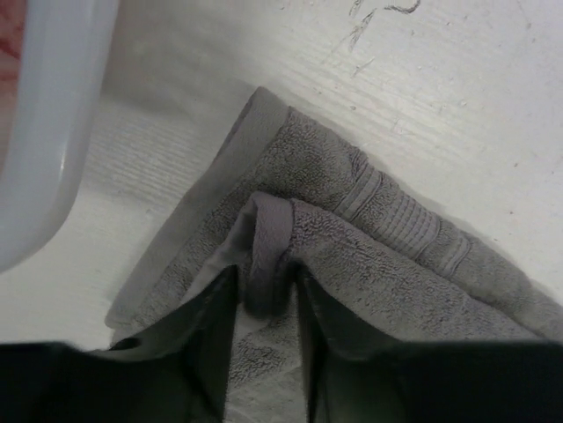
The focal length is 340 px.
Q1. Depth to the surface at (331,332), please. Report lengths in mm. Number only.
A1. 79

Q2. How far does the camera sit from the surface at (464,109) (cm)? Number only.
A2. 17.1

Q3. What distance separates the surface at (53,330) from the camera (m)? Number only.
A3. 0.201

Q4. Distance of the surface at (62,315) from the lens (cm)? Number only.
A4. 19.7

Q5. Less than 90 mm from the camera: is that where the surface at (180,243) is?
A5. no

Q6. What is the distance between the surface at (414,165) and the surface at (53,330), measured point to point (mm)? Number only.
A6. 227

